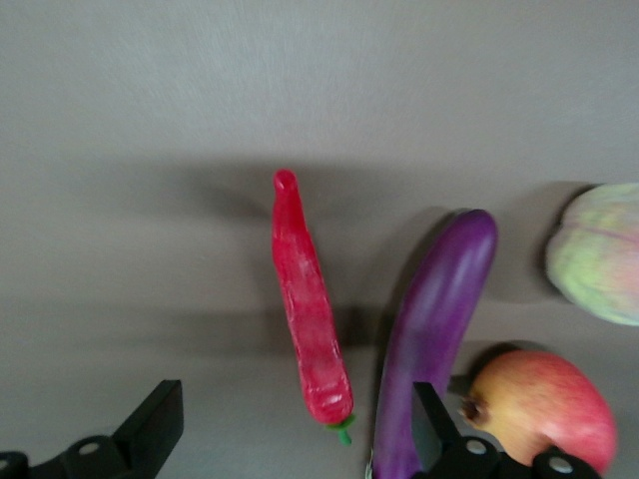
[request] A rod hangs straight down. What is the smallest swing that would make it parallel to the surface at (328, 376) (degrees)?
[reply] 74 degrees
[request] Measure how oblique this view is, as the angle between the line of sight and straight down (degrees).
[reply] 19 degrees
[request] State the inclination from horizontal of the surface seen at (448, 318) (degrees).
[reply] 4 degrees
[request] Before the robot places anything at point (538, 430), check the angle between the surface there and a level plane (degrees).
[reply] 30 degrees
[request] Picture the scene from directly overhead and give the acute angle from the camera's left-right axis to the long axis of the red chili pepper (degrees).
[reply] 77 degrees
